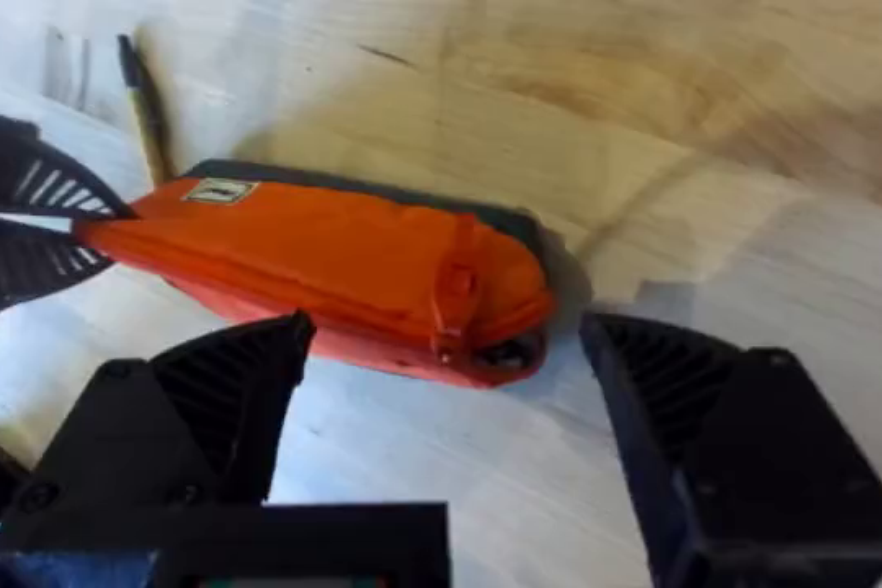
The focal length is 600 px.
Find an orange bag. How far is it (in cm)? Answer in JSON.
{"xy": [418, 286], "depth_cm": 22.3}
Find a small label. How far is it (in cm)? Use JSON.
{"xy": [214, 190], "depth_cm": 29.4}
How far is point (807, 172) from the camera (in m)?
0.23
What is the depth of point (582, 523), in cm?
29.0
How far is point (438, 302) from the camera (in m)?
0.21
